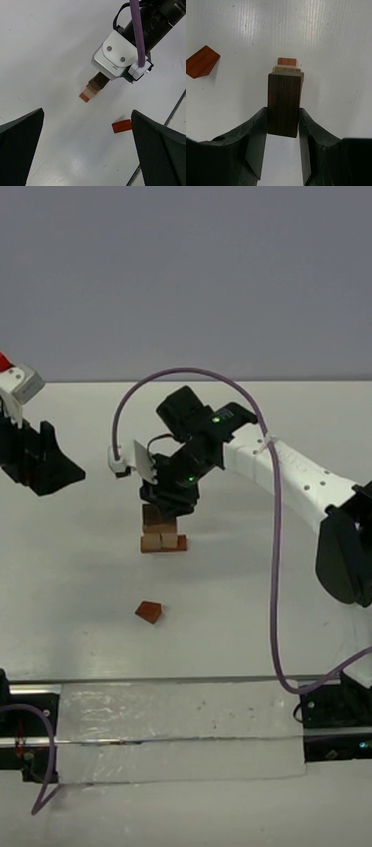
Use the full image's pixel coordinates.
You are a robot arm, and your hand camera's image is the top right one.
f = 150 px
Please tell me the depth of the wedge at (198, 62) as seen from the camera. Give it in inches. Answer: About 9.3 inches
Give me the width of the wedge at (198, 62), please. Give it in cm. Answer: About 3.8 centimeters
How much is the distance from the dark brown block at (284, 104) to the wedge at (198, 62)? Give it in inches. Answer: About 6.9 inches
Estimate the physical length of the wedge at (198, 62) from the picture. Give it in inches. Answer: About 2.3 inches
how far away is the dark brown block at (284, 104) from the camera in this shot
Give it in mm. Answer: About 142 millimeters
